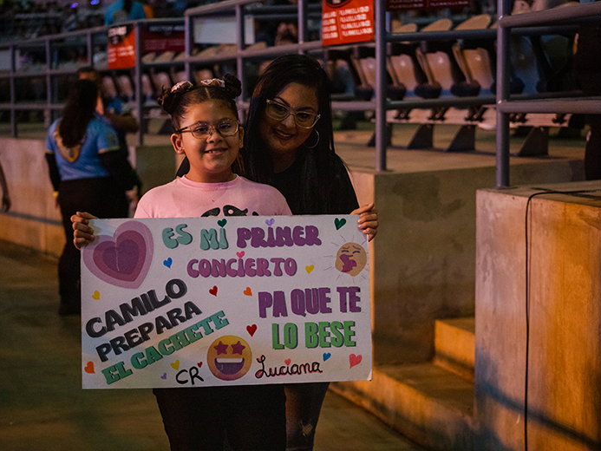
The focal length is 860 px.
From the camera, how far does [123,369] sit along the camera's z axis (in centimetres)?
226

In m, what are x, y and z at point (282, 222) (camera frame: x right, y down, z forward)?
(-0.05, -0.01, 2.27)

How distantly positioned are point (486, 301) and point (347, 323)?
143 cm

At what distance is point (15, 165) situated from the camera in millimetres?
9806

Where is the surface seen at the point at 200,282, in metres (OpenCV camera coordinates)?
(-0.27, 0.15, 2.29)

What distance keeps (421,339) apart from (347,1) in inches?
74.4

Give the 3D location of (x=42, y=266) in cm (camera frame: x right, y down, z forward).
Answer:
(-255, 41, 845)

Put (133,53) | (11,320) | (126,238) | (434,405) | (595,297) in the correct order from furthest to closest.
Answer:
(133,53)
(11,320)
(434,405)
(595,297)
(126,238)

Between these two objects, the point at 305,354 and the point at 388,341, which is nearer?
the point at 305,354

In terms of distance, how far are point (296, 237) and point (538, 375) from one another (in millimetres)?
1432

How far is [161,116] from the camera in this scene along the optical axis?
29.8 ft

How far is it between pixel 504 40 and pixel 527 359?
52.9 inches

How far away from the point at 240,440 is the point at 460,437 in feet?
5.52

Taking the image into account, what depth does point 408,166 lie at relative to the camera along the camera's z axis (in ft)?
16.0

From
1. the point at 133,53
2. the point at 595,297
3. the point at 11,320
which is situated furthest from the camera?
the point at 133,53

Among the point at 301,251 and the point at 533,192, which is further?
the point at 533,192

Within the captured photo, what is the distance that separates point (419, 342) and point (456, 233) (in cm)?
62

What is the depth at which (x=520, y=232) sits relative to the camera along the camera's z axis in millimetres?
3336

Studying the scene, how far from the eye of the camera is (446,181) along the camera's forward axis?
460 centimetres

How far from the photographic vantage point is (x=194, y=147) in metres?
2.26

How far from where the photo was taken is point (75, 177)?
6059 mm

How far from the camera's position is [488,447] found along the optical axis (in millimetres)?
3595
